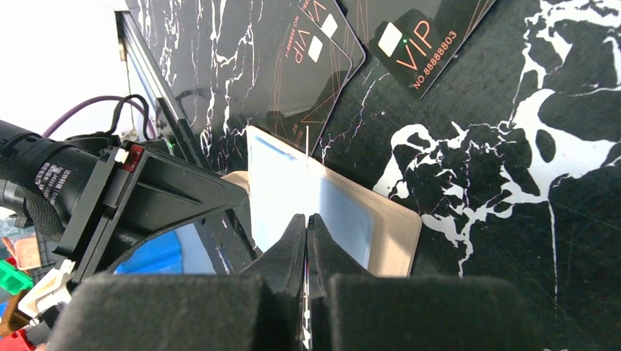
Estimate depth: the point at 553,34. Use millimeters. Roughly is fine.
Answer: Roughly 89 millimeters.
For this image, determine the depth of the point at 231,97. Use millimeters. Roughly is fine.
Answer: Roughly 269 millimeters.
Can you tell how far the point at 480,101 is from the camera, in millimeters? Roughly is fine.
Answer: Roughly 109 millimeters.
